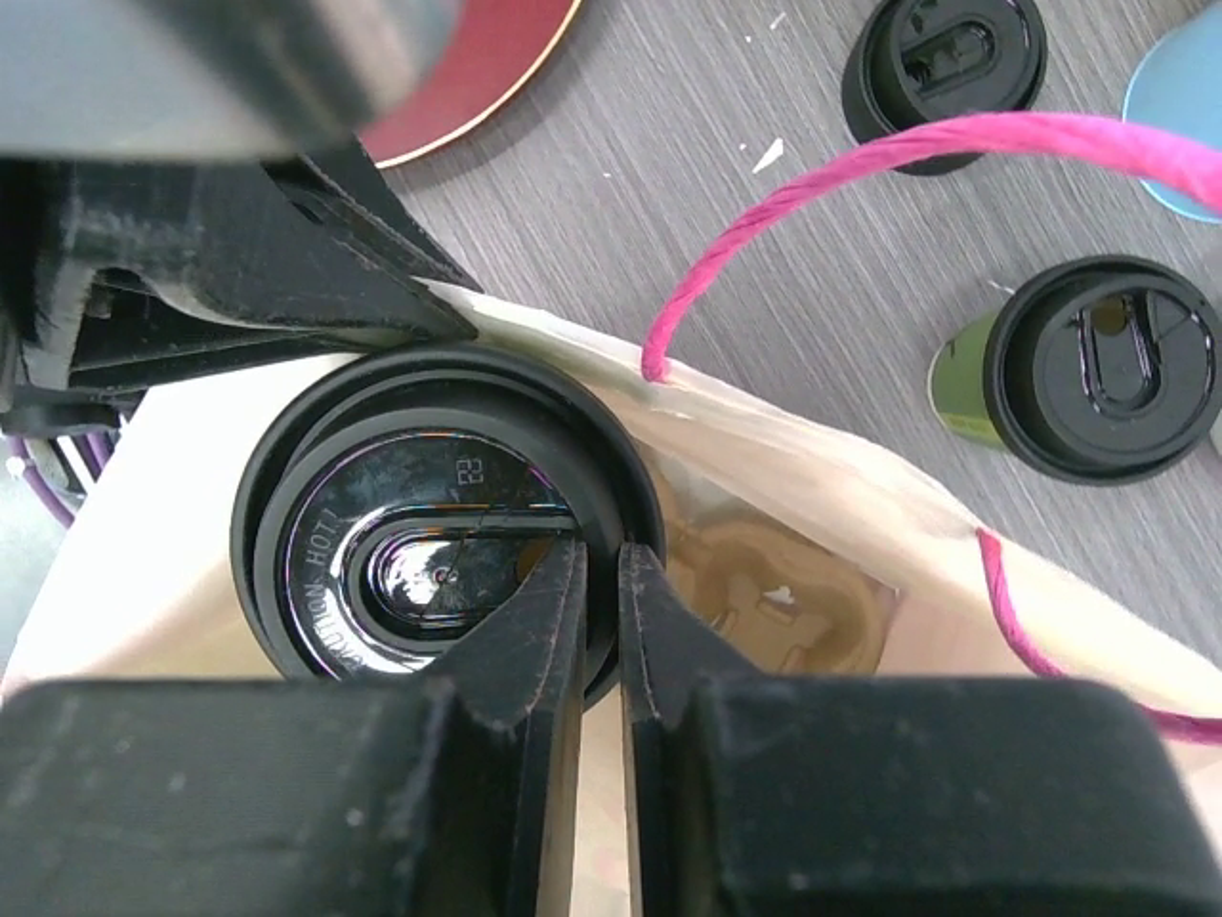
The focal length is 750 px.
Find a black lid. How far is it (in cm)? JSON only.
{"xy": [1100, 358], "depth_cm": 27.6}
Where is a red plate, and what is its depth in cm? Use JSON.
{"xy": [503, 42], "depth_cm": 38.9}
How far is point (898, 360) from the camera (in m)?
0.396
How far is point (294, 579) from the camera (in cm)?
14.7
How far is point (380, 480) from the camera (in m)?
0.141
